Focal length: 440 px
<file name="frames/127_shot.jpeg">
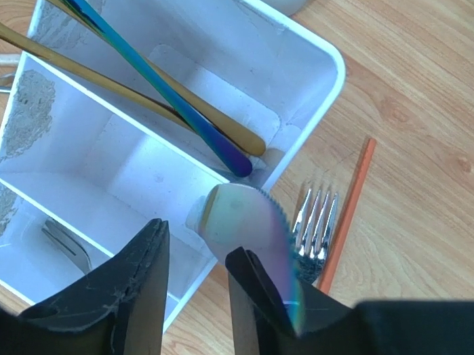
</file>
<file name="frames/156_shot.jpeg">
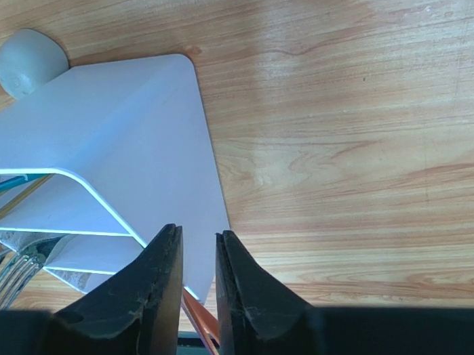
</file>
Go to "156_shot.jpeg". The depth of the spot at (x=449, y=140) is 25.4cm.
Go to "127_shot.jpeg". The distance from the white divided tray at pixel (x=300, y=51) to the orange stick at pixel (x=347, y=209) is 14.3cm.
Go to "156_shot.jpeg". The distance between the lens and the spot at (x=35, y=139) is 17.9cm.
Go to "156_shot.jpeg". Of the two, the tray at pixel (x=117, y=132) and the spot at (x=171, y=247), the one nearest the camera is the spot at (x=171, y=247).
